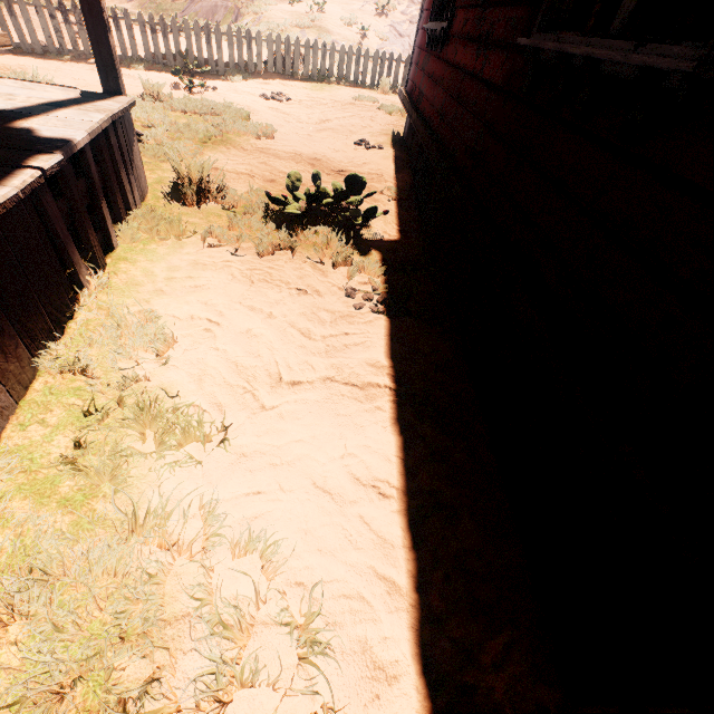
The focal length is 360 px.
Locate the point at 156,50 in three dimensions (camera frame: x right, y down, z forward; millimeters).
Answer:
(-5000, -7647, 8914)

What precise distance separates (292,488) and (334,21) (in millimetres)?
20790

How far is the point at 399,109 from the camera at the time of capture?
8109 mm

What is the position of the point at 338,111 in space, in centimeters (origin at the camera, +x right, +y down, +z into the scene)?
(-41, -552, 802)

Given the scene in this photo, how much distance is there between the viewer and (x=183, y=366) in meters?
2.28

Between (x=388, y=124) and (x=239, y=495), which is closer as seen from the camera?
(x=239, y=495)

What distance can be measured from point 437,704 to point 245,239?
3.40 m

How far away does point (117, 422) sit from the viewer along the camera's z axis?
1787 mm

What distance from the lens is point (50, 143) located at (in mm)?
2215

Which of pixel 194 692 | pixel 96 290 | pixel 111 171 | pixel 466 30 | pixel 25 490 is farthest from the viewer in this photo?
pixel 466 30

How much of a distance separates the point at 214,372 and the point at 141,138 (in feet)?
15.0

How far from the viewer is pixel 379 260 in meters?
3.69

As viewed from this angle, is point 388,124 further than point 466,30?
Yes

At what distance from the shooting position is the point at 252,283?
10.0 feet

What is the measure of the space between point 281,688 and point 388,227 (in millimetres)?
4183

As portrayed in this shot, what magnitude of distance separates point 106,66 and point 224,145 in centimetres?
245

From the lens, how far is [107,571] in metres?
1.43

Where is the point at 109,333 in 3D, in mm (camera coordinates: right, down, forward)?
(-1595, -155, 2305)

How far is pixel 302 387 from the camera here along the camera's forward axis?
7.58ft

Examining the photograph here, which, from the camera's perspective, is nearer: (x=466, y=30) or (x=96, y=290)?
(x=96, y=290)

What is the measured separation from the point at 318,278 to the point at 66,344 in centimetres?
189

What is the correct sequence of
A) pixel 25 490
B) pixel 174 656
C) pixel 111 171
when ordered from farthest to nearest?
pixel 111 171, pixel 25 490, pixel 174 656

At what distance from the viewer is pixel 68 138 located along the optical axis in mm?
2312
